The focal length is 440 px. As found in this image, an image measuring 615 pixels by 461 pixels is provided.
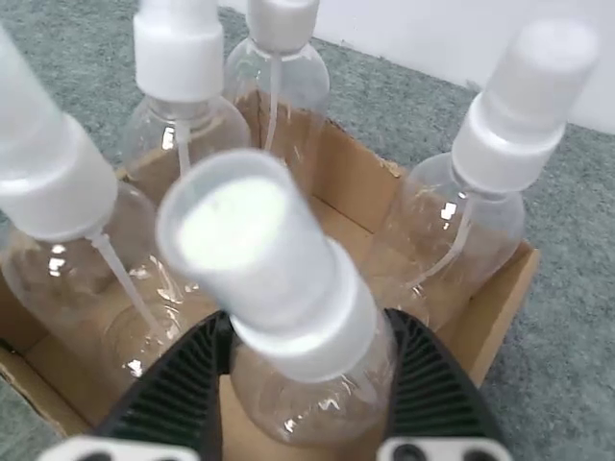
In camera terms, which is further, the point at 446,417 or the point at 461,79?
the point at 461,79

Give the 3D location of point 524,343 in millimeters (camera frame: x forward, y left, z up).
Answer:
(240, -121, -63)

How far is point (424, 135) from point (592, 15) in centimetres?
13.0

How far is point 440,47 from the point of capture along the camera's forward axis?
343 millimetres

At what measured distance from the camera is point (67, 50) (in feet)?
1.12

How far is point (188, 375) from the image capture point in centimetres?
9.4

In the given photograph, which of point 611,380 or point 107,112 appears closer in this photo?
point 611,380

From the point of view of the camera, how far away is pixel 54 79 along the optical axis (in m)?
0.32

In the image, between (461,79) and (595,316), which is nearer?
(595,316)

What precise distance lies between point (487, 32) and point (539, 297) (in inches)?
7.67

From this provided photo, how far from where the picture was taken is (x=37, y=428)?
0.20 meters

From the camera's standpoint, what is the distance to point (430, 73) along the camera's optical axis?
0.36 m

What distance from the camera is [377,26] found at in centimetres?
35.0

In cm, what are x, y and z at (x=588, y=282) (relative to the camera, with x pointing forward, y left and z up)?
(26.1, -17.1, -3.2)

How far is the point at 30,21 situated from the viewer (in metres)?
0.36

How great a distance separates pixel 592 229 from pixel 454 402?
0.25 meters

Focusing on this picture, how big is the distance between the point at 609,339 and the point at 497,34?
0.22m
